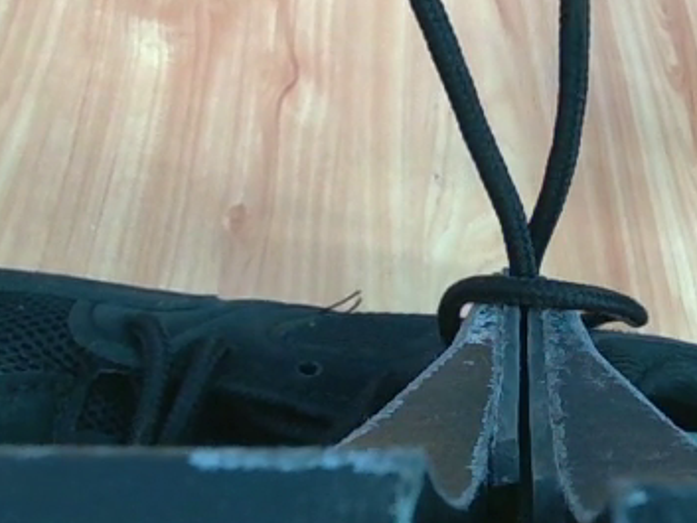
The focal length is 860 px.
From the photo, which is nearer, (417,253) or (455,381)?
(455,381)

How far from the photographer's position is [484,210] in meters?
0.297

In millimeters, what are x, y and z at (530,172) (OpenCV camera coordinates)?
(68, -33, 312)

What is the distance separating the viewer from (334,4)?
0.318 m

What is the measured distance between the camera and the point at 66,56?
273mm

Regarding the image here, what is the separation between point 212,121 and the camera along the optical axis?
0.917ft

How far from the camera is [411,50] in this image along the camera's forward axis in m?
0.321

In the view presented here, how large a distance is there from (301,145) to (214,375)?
0.141 metres

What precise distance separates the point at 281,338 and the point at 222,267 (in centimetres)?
9.8

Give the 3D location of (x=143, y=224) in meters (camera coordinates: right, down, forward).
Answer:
(-0.056, -0.011, 0.257)

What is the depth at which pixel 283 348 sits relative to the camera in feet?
0.529

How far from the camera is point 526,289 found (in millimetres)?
128

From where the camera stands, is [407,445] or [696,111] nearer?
[407,445]

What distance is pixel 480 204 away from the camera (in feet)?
0.978

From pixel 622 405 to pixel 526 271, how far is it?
4.5 cm

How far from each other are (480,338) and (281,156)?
0.588 ft

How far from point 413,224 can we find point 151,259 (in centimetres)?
8.2

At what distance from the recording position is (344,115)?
0.297 metres

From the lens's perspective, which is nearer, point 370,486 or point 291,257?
point 370,486

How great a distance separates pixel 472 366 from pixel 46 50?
213mm

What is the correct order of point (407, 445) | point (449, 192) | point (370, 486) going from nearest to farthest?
point (370, 486)
point (407, 445)
point (449, 192)

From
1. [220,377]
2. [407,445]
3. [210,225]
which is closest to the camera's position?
[407,445]

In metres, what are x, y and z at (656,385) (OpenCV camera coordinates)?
(0.069, 0.028, 0.185)
